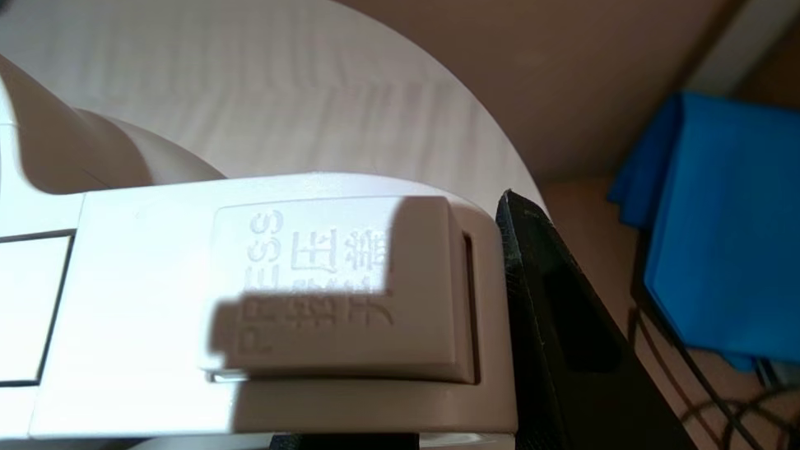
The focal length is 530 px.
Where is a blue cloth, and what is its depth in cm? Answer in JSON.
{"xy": [780, 197], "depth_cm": 50.0}
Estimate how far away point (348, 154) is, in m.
0.335
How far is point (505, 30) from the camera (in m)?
0.515
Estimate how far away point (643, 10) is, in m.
0.500
